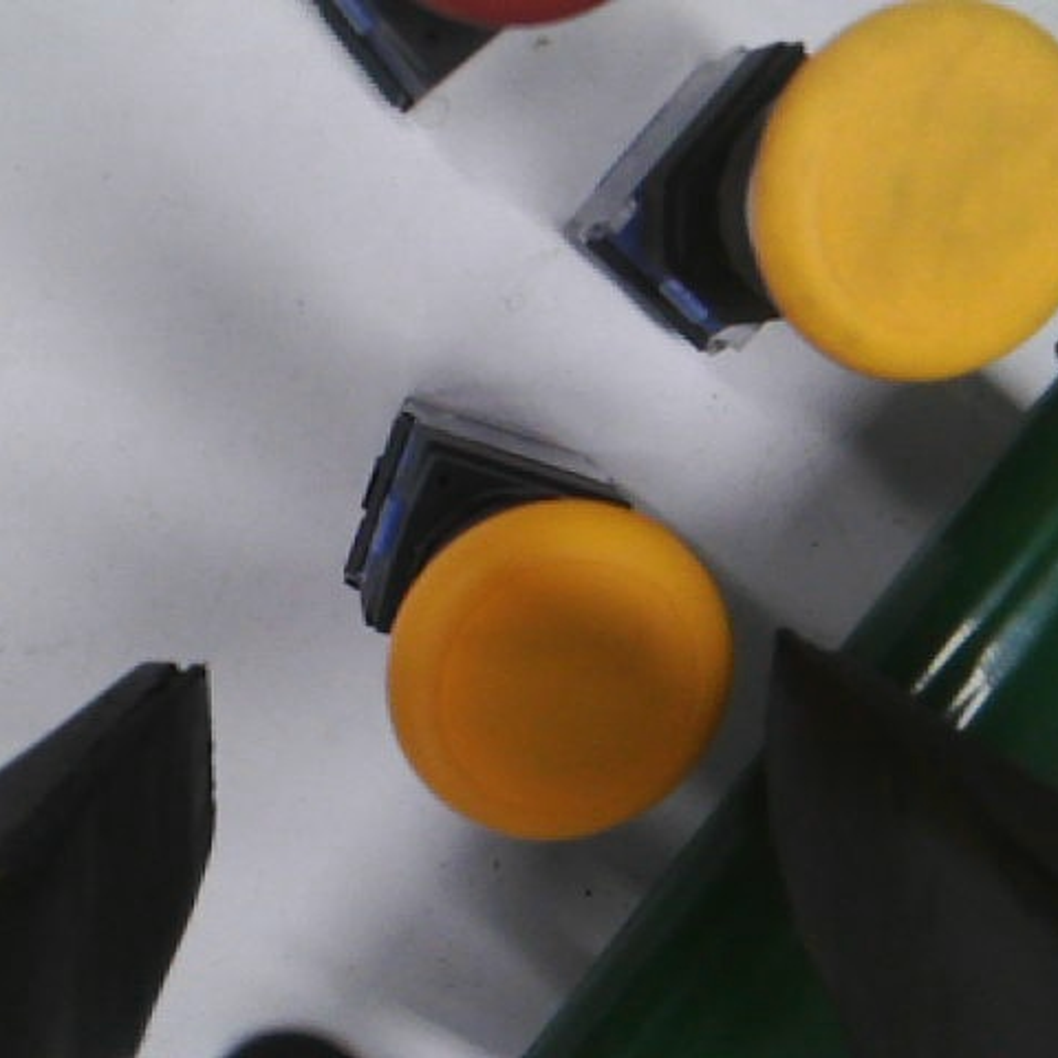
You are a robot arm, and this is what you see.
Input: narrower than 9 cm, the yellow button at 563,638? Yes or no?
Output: yes
